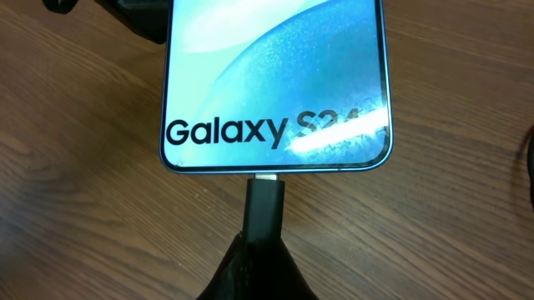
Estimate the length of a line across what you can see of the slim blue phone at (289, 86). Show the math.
True size ≈ 7.3 cm
Endpoints: (164, 86), (389, 86)
Size in the image = 389 - 164 = 225 px
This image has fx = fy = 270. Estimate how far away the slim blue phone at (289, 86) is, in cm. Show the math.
Distance = focal length × true size / size in the image = 270 × 7.3 / 225 = 8.8 cm
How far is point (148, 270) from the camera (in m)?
0.283
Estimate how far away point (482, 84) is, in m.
0.306
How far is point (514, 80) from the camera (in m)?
0.302
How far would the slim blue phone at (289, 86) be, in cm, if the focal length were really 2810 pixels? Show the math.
Distance = focal length × true size / size in the image = 2810 × 7.3 / 225 = 91.2 cm
